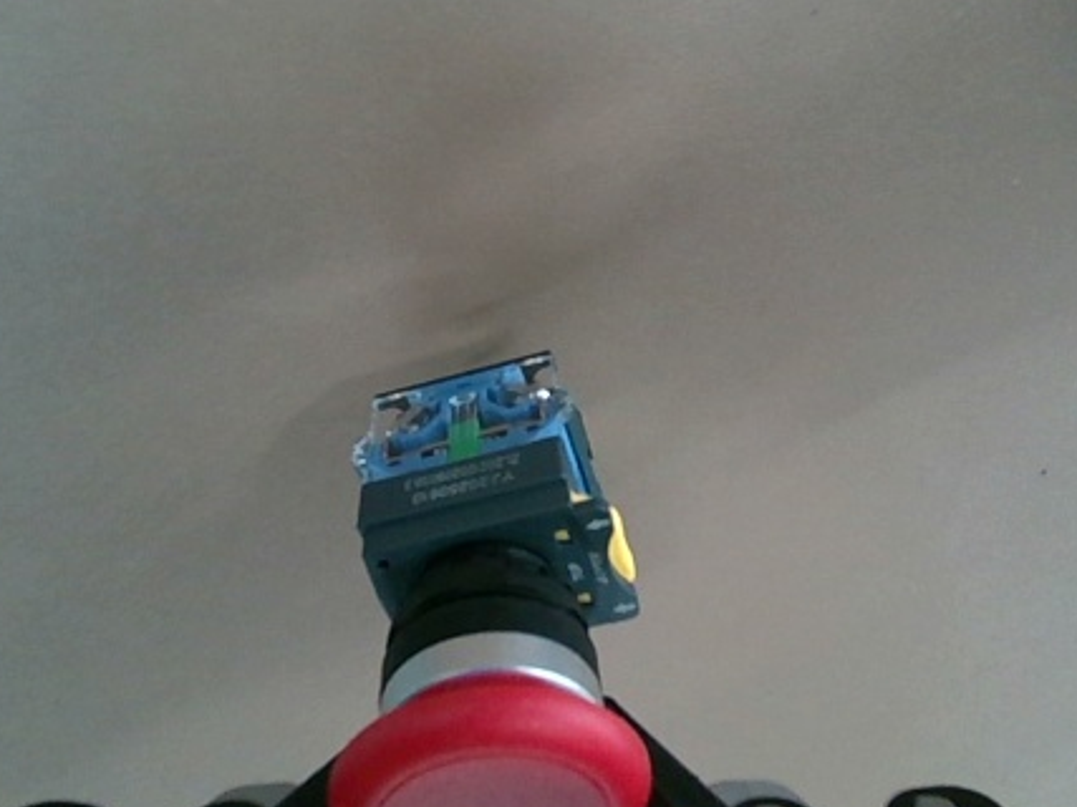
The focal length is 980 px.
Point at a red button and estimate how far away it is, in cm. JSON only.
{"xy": [498, 785], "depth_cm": 10.8}
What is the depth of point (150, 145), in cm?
16.0
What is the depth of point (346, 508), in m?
0.203
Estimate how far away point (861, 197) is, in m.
0.185
